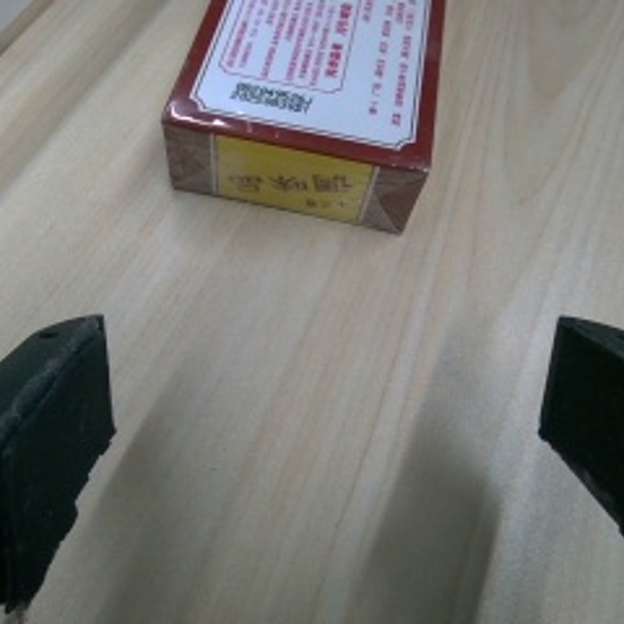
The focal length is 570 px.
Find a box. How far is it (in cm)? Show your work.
Pixel: (300, 113)
Opposite edges: (172, 96), (434, 118)
Size in the image = sqrt((434 - 172)**2 + (118 - 96)**2) = 263 px
Real size ~ 5.8 cm
Distance = focal length * real size / size in the image = 570 * 5.8 / 263 = 12.6 cm
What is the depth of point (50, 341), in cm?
8.2
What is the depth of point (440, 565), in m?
0.106
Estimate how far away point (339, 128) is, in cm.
12.3
